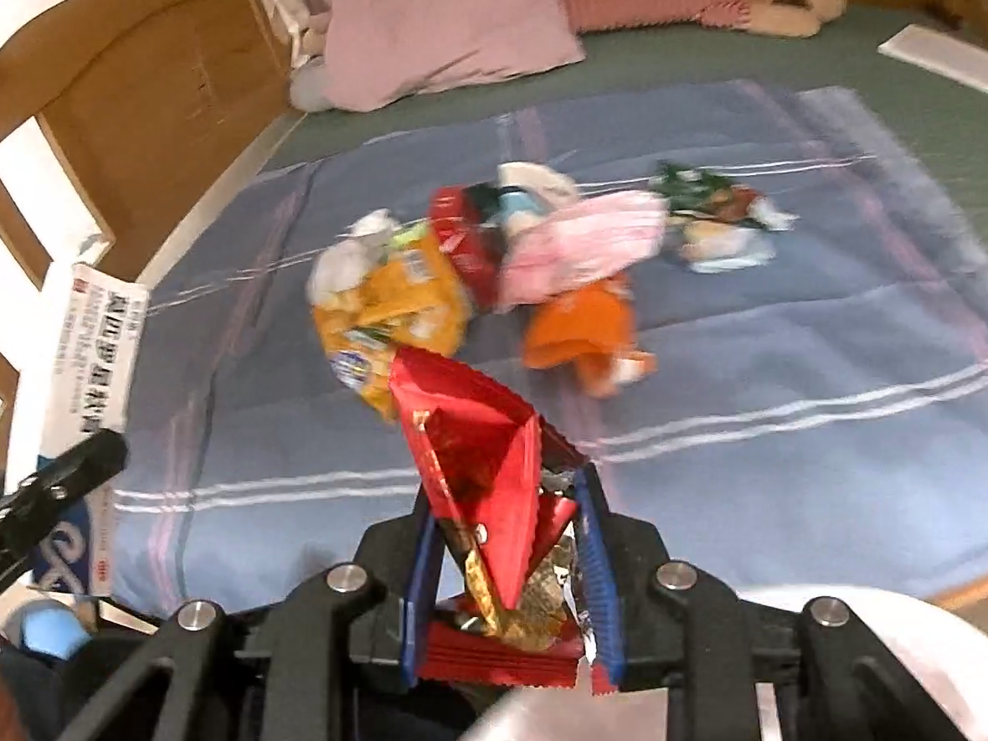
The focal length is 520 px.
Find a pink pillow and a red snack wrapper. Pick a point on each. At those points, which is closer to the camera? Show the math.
Pink pillow: at (472, 12), depth ≈ 81.7 cm
Red snack wrapper: at (477, 439), depth ≈ 10.4 cm
Depths: 10.4 < 81.7
Closer to the camera: red snack wrapper
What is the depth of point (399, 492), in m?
0.326
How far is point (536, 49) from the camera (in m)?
0.810
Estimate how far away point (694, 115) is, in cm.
59.6
